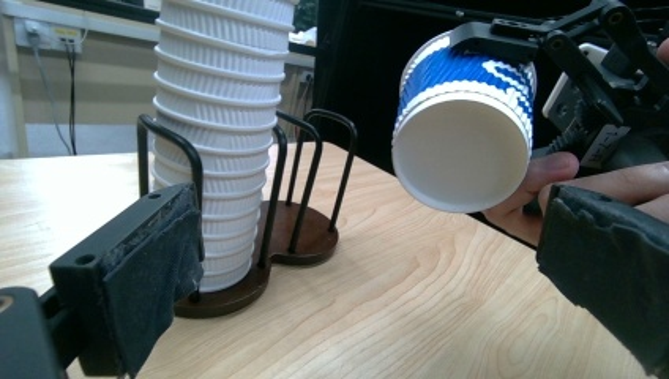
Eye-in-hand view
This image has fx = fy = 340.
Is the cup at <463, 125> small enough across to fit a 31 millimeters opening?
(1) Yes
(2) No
2
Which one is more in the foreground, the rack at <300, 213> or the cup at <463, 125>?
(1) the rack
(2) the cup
2
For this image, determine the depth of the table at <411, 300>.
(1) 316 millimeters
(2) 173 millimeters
1
